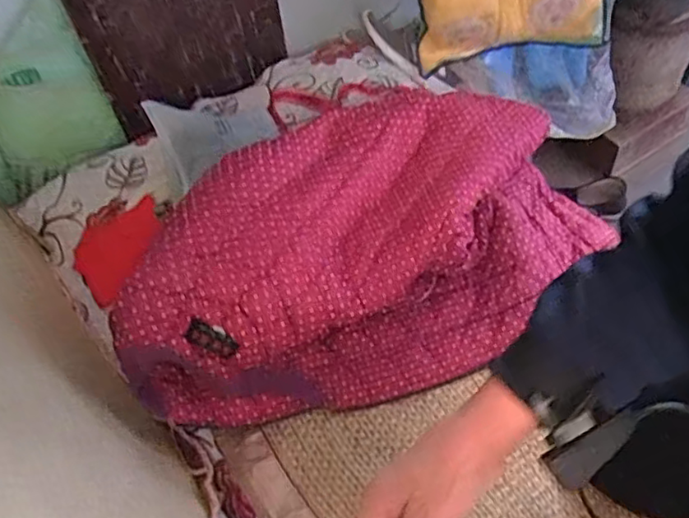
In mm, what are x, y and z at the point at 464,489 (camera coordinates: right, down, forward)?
(77, 149, 386)

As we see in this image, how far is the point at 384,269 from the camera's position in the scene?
703mm

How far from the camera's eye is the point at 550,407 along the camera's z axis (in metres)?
0.388

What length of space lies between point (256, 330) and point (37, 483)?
249 mm

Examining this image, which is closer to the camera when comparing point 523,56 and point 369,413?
point 369,413

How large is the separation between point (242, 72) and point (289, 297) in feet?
1.922

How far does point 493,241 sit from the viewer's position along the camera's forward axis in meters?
0.758

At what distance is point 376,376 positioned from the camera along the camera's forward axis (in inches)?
28.47

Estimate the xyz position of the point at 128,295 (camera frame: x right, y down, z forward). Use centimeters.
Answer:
(-21.2, 3.7, 63.7)

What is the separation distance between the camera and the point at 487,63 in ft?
3.611

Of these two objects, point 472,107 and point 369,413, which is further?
point 472,107

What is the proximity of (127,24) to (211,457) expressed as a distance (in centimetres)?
61.2

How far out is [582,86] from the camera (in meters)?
1.120

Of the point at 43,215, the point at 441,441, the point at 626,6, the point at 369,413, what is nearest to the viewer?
the point at 441,441

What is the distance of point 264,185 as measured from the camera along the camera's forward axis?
720mm

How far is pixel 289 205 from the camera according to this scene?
2.345 ft

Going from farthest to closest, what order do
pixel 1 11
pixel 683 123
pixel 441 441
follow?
1. pixel 683 123
2. pixel 1 11
3. pixel 441 441

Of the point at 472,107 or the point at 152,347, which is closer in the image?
the point at 152,347

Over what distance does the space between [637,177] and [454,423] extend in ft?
3.966

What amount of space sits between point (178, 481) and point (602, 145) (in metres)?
1.085

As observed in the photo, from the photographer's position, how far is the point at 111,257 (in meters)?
0.849

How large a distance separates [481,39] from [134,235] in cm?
61.8

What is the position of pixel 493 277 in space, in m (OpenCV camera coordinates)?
(0.185, 0.022, 0.755)
